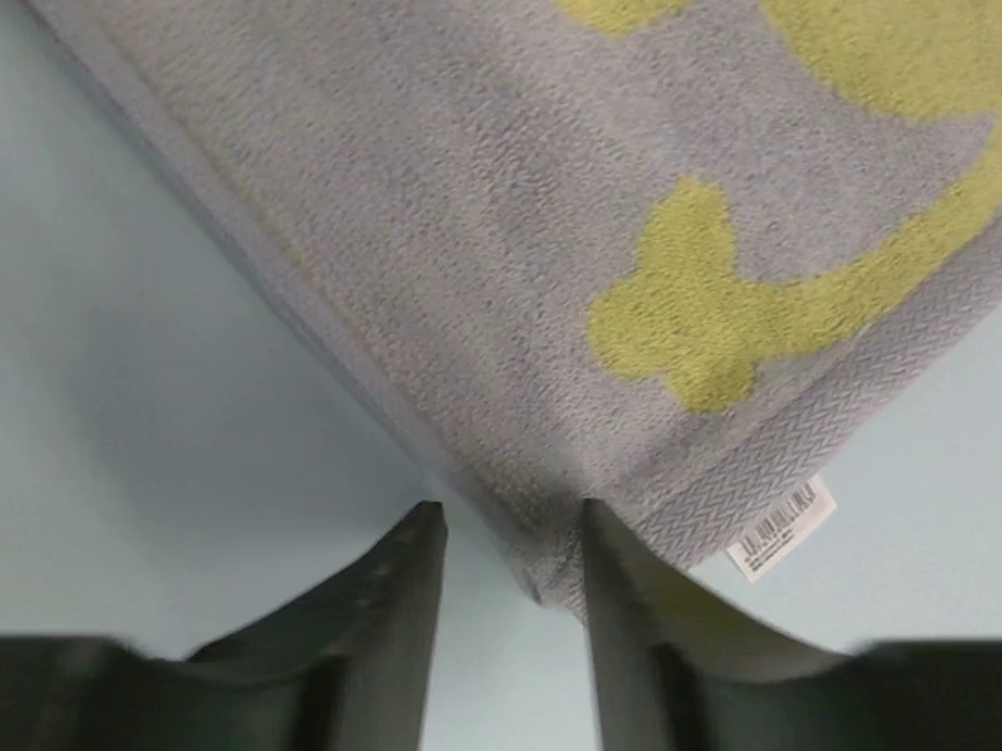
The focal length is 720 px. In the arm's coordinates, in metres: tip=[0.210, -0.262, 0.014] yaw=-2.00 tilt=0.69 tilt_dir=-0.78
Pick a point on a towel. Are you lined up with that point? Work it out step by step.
Towel: pixel (621, 244)
Going straight down, the gripper lands at: (489, 505)
Error right in the image ≈ 0.026 m
Error up in the image ≈ 0.053 m
Image right, in the arm's axes = (cos(yaw), sin(yaw)) = (cos(-2.00), sin(-2.00)) = (-0.416, -0.909)
Image up, in the arm's axes = (-sin(yaw), cos(yaw)) = (0.909, -0.416)
Move = error right × image right + error up × image up = 0.026 × (-0.416, -0.909) + 0.053 × (0.909, -0.416) = (0.037, -0.046) m
Target = tip + move = (0.210, -0.262) + (0.037, -0.046) = (0.247, -0.308) m
Length of the move = √(0.037² + (-0.046)²) = 0.059 m
Lined up (within 0.02 m)? 0.059 ≥ 0.02, so no
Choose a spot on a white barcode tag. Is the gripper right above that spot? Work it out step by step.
White barcode tag: pixel (808, 506)
Going straight down, the gripper lands at: (489, 505)
Error right in the image ≈ 0.083 m
Error up in the image ≈ -0.011 m
Image right, in the arm's axes = (cos(yaw), sin(yaw)) = (cos(-2.00), sin(-2.00)) = (-0.416, -0.909)
Image up, in the arm's axes = (-sin(yaw), cos(yaw)) = (0.909, -0.416)
Move = error right × image right + error up × image up = 0.083 × (-0.416, -0.909) + (-0.011) × (0.909, -0.416) = (-0.045, -0.071) m
Target = tip + move = (0.210, -0.262) + (-0.045, -0.071) = (0.165, -0.333) m
Length of the move = √((-0.045)² + (-0.071)²) = 0.084 m
Lined up (within 0.02 m)? 0.084 ≥ 0.02, so no
